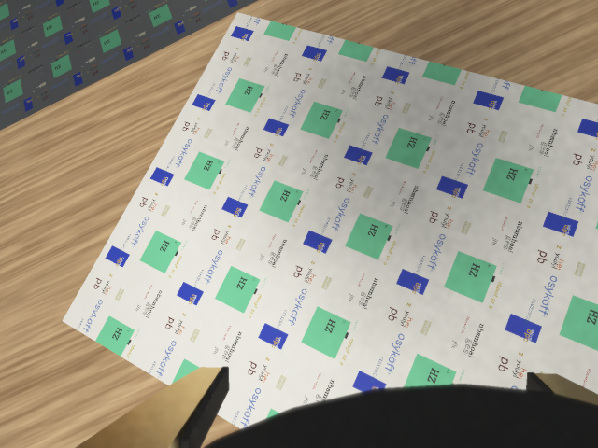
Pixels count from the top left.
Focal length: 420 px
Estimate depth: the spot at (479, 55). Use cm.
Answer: 21.9 cm
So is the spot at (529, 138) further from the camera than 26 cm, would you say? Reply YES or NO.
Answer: NO
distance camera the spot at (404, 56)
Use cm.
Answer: 23.0 cm
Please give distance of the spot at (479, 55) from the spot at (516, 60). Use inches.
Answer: 0.7 in
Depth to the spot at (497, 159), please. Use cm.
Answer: 20.1 cm
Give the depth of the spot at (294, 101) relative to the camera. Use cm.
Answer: 24.0 cm
